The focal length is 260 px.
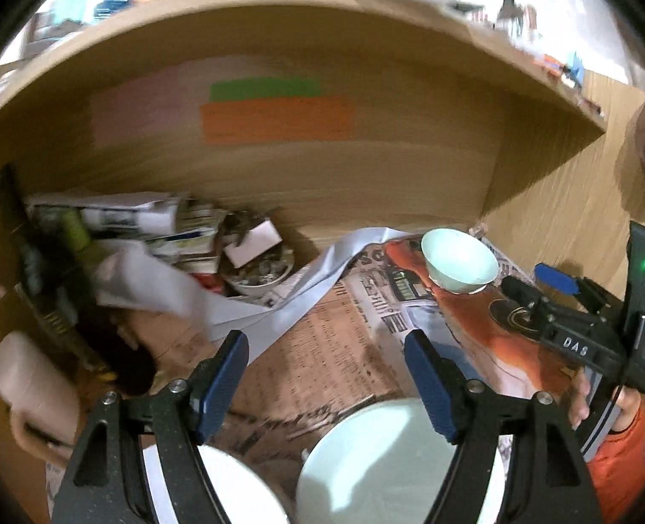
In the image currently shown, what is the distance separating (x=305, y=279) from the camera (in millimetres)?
370

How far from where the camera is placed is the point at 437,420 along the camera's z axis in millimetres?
68

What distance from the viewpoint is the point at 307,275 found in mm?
370

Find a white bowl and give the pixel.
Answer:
[238, 499]

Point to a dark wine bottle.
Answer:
[43,288]

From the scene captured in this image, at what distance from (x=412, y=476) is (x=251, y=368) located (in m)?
0.215

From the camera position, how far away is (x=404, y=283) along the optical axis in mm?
405

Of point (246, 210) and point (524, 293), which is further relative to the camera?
point (246, 210)

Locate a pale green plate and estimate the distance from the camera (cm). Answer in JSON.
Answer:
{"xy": [369, 470], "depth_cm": 18.1}

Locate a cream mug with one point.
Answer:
(31,394)

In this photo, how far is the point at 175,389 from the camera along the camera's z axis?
6.8 cm

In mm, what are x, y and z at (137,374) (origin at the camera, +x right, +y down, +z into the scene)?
(-215, 130, 224)

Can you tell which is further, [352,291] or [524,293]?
[352,291]

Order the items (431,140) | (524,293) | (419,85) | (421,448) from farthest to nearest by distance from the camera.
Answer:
(431,140)
(419,85)
(421,448)
(524,293)

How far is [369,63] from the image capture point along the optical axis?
0.276 m

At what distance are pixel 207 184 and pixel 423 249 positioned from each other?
0.347 metres

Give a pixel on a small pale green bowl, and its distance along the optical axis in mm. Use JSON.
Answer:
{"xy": [459, 263], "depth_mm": 440}

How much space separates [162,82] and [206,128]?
3.88 inches

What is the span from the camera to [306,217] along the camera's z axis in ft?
1.358

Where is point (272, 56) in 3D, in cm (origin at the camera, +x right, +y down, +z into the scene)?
(-6.5, -26.0, 24.8)

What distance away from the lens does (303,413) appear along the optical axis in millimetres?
238

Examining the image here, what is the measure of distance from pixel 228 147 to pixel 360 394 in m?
0.351
